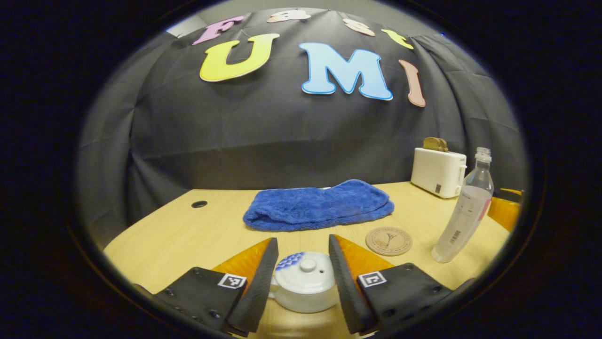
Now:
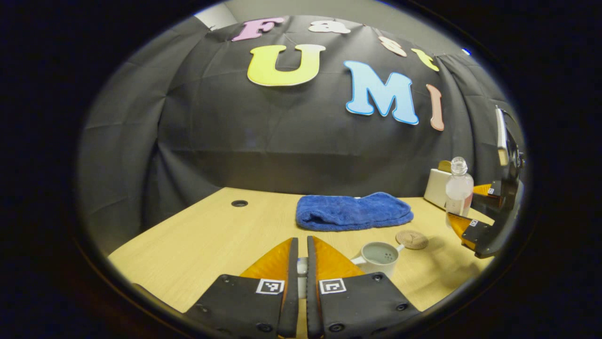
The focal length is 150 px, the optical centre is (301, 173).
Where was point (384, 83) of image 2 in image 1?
[347, 60]
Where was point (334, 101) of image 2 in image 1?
[289, 85]
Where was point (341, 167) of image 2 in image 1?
[304, 156]
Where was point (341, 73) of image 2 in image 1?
[297, 56]
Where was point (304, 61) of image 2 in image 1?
[255, 51]
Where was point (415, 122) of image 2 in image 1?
[389, 97]
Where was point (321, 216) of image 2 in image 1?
[268, 213]
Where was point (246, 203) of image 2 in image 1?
[206, 204]
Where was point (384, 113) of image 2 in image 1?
[348, 90]
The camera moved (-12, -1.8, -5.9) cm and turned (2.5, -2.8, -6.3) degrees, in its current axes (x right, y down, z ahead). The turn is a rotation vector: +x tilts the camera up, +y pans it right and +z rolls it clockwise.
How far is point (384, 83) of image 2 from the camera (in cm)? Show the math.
Match in image 1: (347, 60)
Lens distortion: too large to triangulate
Depth ≈ 51.0 cm
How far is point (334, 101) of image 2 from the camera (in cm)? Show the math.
Match in image 1: (289, 85)
Lens distortion: too large to triangulate
Depth ≈ 54.4 cm
